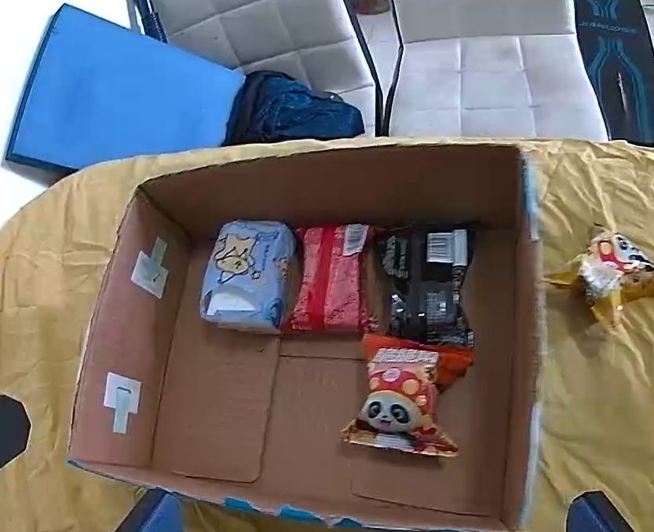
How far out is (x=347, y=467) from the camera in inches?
13.39

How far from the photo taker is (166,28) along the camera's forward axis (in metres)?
0.87

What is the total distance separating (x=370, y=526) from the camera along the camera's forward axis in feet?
0.74

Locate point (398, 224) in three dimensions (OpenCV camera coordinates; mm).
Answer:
(59, -35, 402)

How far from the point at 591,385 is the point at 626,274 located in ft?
0.28

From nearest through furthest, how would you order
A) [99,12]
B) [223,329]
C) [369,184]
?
[369,184] < [223,329] < [99,12]

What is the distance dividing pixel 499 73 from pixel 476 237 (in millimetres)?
647

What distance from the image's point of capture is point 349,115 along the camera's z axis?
90.6cm

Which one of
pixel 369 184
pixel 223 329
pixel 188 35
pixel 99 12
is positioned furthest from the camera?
pixel 188 35

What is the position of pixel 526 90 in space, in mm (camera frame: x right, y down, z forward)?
(365, -348, 829)

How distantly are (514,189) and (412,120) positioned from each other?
0.58 m

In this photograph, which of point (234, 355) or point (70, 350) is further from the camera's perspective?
point (70, 350)

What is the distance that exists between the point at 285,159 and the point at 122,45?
577 millimetres

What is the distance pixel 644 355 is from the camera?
305 mm

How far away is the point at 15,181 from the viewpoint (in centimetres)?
63.8

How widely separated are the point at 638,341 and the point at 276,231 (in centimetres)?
30.6

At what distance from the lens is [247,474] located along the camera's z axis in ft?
1.18

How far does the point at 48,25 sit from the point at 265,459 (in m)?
0.77

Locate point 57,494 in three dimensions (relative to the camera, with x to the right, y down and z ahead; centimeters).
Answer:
(-28.9, 22.1, 40.9)

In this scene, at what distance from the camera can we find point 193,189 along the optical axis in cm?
40.6

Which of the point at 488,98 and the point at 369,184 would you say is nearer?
the point at 369,184

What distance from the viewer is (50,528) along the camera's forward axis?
1.287 ft
